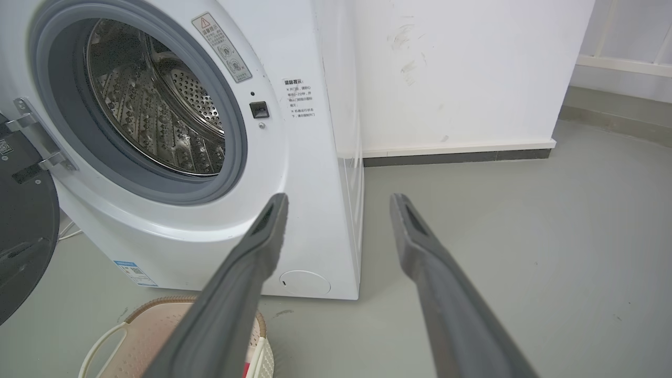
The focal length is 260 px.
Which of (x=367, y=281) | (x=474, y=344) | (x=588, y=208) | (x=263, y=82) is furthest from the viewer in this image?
(x=588, y=208)

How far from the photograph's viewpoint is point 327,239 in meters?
0.470

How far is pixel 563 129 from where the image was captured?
1.072 meters

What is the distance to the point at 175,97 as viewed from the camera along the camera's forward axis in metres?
0.778

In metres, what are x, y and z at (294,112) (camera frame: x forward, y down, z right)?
(0.326, -0.093, -0.049)

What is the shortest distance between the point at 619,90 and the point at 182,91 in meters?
1.819

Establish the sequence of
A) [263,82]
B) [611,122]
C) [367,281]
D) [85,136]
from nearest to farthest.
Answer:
[263,82] → [85,136] → [367,281] → [611,122]

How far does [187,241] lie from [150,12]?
40.7 cm

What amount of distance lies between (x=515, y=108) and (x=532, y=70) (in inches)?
4.79

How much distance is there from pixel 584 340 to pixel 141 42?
1.189 m

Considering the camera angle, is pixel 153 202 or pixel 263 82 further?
pixel 153 202

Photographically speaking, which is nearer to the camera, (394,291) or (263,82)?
(263,82)

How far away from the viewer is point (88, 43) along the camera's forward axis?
0.404m

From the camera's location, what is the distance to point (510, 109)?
861mm

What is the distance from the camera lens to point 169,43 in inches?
12.15

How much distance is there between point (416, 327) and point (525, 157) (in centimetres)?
79.0

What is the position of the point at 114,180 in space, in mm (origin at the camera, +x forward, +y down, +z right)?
(475, -11, -411)

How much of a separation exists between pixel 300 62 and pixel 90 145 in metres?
0.432

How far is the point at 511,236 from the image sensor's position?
699mm

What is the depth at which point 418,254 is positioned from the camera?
8.5 centimetres

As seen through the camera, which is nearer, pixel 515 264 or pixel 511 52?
pixel 515 264

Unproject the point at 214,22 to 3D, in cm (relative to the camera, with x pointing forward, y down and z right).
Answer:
(29.1, -18.8, -13.6)

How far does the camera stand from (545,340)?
488 mm
